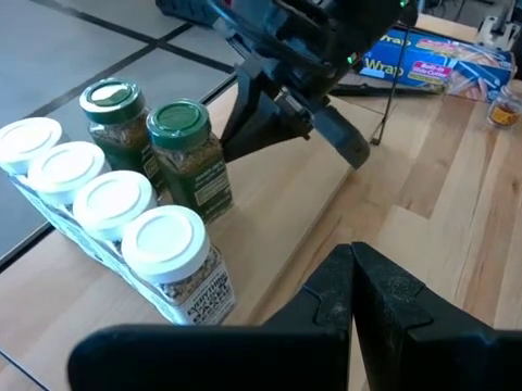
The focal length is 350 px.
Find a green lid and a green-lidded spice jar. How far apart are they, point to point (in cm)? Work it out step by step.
Green lid: pixel (177, 121), depth ≈ 25.3 cm
Green-lidded spice jar: pixel (187, 150), depth ≈ 25.6 cm
Offset across the image ≈ 2.2 cm
Depth offset = 25.6 − 25.3 = 0.3 cm
Distance = √(offset across the image² + depth offset²) = √(2.2² + 0.3²) = 2.2 cm
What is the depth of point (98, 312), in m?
0.27
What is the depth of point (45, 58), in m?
1.99
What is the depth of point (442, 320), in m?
0.06
